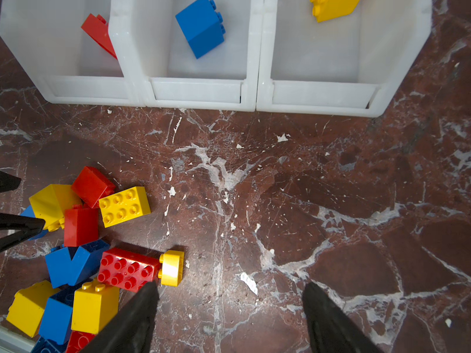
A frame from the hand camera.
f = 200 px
From the blue brick @ (x=198, y=18), the jaws are off to the right as seen in the photo.
For the small yellow brick @ (x=96, y=298) to line up with the gripper, a person would need to move it in this view to the right.
The answer for where the small yellow brick @ (x=96, y=298) is vertically in the image relative to the blue brick @ (x=198, y=18) is down.
